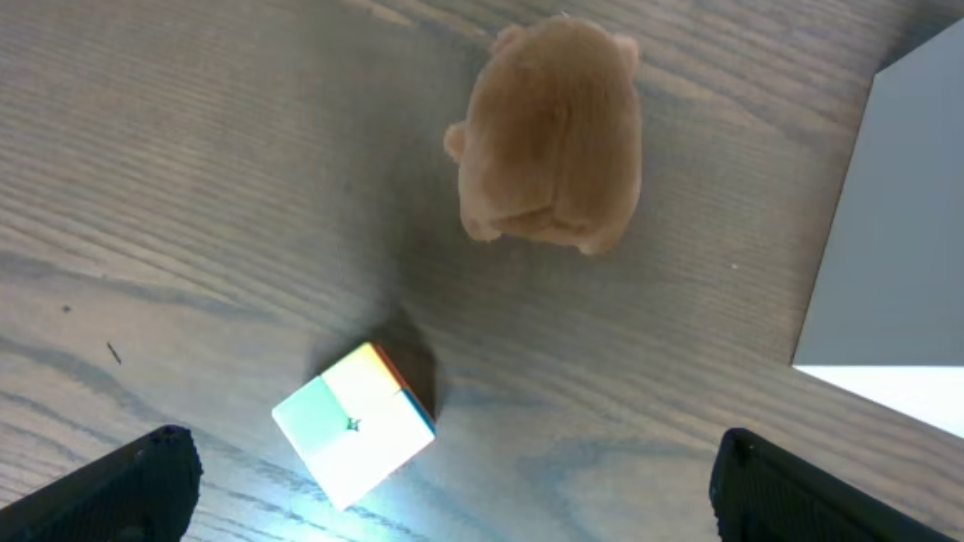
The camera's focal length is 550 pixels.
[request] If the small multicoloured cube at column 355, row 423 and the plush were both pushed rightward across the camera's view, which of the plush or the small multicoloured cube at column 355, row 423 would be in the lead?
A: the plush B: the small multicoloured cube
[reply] A: the plush
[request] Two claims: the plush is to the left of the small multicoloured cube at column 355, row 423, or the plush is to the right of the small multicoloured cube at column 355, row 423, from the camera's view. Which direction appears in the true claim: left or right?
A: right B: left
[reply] A: right
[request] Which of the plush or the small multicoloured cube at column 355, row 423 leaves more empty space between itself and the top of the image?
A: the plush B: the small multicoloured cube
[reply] B: the small multicoloured cube
